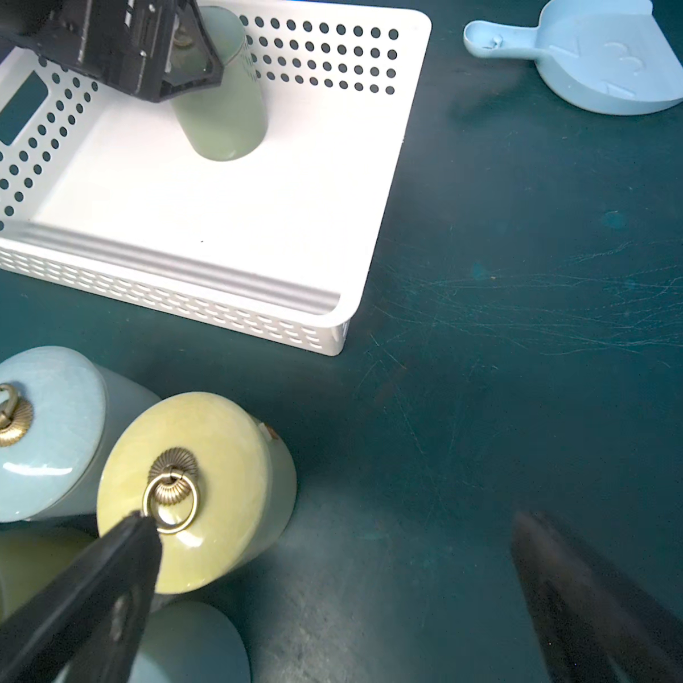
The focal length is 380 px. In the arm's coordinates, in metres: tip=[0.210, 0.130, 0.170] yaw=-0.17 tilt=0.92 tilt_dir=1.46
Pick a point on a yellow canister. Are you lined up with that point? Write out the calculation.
Yellow canister: at (201, 465)
Where the gripper would land, going straight down: (351, 533)
Error right in the image ≈ -0.066 m
Error up in the image ≈ 0.027 m
Image right, in the arm's axes = (cos(yaw), sin(yaw)) = (cos(-0.17), sin(-0.17)) = (0.986, -0.169)
Image up, in the arm's axes = (-sin(yaw), cos(yaw)) = (0.169, 0.986)
Move = error right × image right + error up × image up = -0.066 × (0.986, -0.169) + 0.027 × (0.169, 0.986) = (-0.061, 0.038) m
New position = tip + move = (0.210, 0.130) + (-0.061, 0.038) = (0.149, 0.168) m
Length of the move = √((-0.061)² + 0.038²) = 0.072 m
Lined up (within 0.02 m)? 0.072 ≥ 0.02, so no
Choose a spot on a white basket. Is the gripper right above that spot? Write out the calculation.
White basket: at (239, 245)
Where the gripper would land, going straight down: (351, 533)
Error right in the image ≈ -0.093 m
Error up in the image ≈ 0.208 m
Image right, in the arm's axes = (cos(yaw), sin(yaw)) = (cos(-0.17), sin(-0.17)) = (0.986, -0.169)
Image up, in the arm's axes = (-sin(yaw), cos(yaw)) = (0.169, 0.986)
Move = error right × image right + error up × image up = -0.093 × (0.986, -0.169) + 0.208 × (0.169, 0.986) = (-0.057, 0.221) m
New position = tip + move = (0.210, 0.130) + (-0.057, 0.221) = (0.153, 0.351) m
Length of the move = √((-0.057)² + 0.221²) = 0.228 m
Lined up (within 0.02 m)? 0.228 ≥ 0.02, so no
